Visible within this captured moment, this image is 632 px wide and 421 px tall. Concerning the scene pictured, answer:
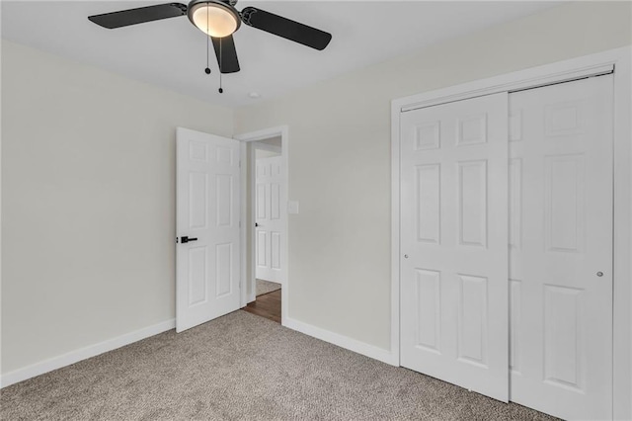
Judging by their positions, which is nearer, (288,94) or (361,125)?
(361,125)

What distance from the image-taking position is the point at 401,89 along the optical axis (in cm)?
239

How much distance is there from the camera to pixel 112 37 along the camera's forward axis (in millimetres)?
2094

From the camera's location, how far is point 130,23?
5.01ft

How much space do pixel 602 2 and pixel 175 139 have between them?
3375mm

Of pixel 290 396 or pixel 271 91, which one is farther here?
pixel 271 91

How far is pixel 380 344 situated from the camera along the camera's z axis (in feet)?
8.22

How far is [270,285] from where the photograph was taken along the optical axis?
4848 mm

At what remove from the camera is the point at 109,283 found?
2.68m

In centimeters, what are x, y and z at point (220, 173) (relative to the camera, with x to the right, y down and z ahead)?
(-106, -41, 338)

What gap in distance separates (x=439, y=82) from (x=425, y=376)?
2149mm

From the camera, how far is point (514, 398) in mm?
1950

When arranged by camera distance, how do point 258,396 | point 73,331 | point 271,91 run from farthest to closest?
point 271,91 → point 73,331 → point 258,396

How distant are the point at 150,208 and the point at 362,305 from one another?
2.20 m

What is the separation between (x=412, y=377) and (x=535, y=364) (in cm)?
79

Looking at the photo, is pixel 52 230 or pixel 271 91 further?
pixel 271 91

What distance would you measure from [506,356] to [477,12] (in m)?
2.15

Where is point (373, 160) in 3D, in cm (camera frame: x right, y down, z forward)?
(48, -41, 253)

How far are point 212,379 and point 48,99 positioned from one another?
2.44 m

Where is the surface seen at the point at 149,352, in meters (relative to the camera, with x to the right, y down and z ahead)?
(-1.43, 1.22, 2.63)

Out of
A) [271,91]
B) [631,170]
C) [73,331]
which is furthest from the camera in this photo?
[271,91]

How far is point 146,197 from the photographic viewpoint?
2.93 m

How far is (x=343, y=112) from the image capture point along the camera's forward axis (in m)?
2.71
